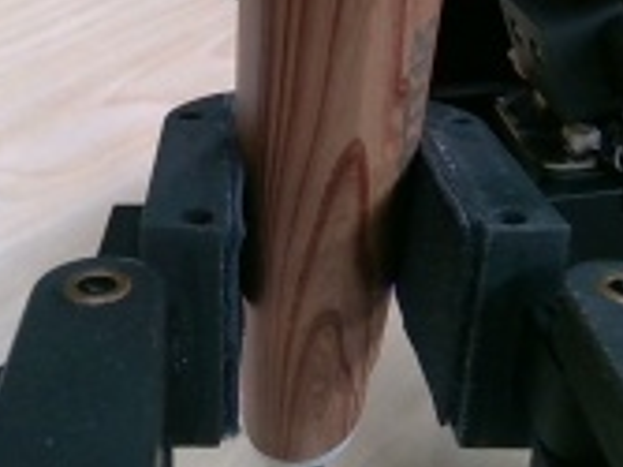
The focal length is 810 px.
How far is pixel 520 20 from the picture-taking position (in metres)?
0.21

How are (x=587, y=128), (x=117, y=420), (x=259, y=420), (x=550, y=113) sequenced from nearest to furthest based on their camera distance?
(x=117, y=420), (x=259, y=420), (x=587, y=128), (x=550, y=113)

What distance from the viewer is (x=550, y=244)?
0.08 m

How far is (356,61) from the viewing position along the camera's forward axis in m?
0.09

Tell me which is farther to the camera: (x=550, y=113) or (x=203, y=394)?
(x=550, y=113)

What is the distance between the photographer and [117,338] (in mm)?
69

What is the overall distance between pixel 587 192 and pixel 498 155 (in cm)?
11.3

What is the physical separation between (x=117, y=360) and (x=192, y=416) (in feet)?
0.08

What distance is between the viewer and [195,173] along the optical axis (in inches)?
3.66

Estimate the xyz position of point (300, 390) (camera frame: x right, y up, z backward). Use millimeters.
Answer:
(-2, -21, -110)

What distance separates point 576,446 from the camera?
7.8cm

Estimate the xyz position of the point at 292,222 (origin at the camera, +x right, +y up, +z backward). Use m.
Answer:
(-0.002, 0.001, -0.096)

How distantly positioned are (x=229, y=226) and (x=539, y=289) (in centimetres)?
3.2

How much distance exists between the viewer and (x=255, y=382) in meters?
0.11

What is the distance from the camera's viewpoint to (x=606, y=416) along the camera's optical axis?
0.07 meters

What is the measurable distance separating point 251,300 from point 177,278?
2.4 cm

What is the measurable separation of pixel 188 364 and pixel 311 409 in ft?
0.10

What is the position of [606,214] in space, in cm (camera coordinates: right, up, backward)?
(7.3, 0.5, -20.5)

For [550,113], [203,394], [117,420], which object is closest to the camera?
[117,420]

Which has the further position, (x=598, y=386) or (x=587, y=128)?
(x=587, y=128)

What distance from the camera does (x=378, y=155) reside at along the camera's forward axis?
3.64 inches

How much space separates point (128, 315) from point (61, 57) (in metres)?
0.33
